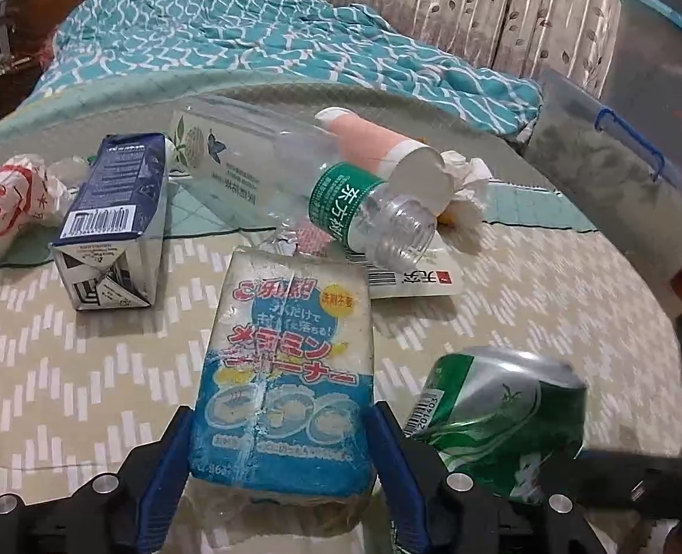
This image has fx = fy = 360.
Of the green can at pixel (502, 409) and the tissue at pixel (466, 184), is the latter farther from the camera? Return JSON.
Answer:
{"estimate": true}
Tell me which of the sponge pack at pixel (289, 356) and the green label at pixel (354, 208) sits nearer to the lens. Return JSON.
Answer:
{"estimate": "sponge pack"}
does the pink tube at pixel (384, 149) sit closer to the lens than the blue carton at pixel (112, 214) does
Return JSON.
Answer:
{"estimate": false}
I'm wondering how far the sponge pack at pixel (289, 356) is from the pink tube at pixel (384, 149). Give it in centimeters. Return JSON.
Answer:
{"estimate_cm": 13.2}
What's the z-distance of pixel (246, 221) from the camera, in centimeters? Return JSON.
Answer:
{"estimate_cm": 21.8}
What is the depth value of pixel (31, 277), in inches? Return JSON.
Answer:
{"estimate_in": 5.8}
